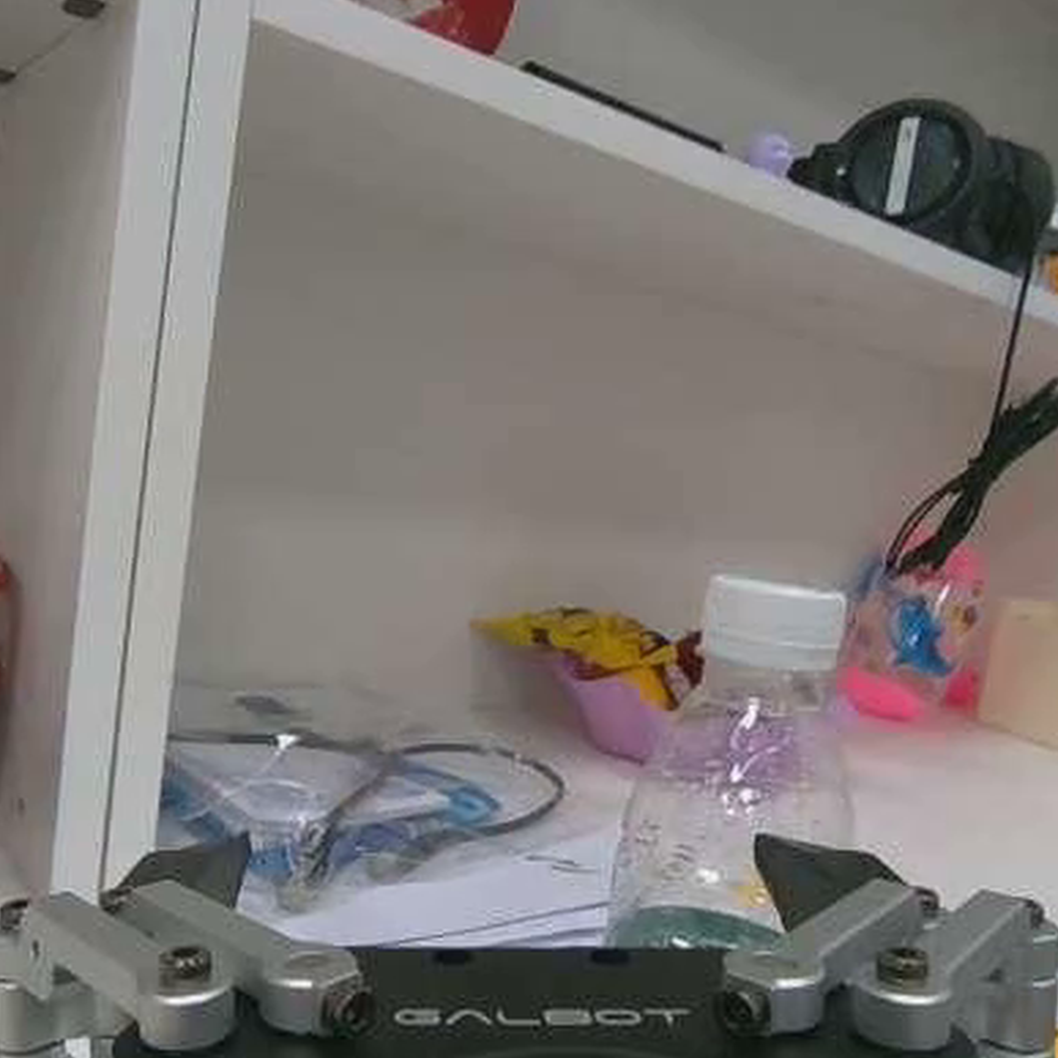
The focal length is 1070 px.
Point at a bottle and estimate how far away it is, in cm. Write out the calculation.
Pixel: (747, 758)
Endpoints: (652, 756), (846, 788)
Size in the image = sqrt((846 - 652)^2 + (788 - 756)^2) = 197 px
Physical size ≈ 4.6 cm
Depth = focal length * physical size / size in the image = 1070 * 4.6 / 197 = 25.0 cm
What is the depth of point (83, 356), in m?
0.38
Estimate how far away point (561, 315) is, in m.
0.77
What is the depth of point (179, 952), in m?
0.13
